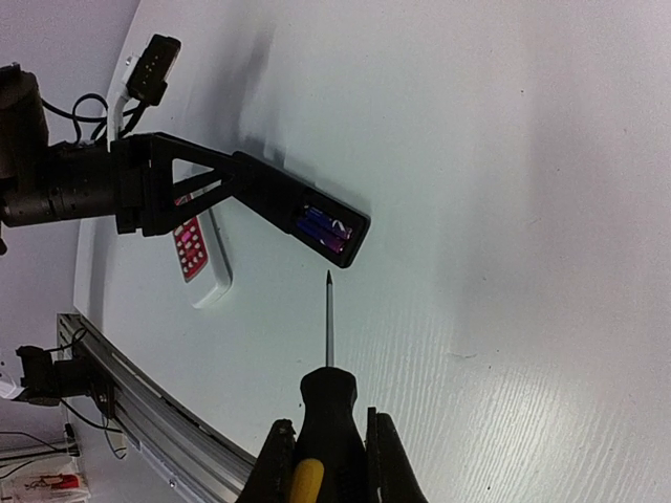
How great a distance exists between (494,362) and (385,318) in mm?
75

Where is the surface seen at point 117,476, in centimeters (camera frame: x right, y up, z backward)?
(-35.9, -38.3, -46.1)

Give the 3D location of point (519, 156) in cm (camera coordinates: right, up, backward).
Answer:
(11.1, 5.5, -18.4)

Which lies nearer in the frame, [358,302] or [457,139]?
[457,139]

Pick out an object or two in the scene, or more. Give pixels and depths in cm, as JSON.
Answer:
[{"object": "screwdriver", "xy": [327, 393], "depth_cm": 9.5}, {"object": "batteries", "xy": [320, 224], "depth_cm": 24.9}, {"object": "black remote", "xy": [275, 193], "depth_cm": 27.3}]

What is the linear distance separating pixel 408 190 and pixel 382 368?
117 mm

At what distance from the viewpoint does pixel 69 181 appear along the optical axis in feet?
0.69

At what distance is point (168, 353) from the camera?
37.5cm

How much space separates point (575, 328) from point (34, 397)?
63.4cm

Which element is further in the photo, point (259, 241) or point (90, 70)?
point (90, 70)

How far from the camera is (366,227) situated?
23.6 cm

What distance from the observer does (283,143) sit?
0.29m

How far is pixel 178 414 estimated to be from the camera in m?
0.36

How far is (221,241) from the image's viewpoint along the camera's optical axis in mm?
327

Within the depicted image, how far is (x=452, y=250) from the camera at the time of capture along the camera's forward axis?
206mm

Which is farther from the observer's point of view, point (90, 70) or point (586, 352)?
point (90, 70)

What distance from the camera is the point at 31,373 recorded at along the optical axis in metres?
0.39

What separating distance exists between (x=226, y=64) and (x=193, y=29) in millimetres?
141
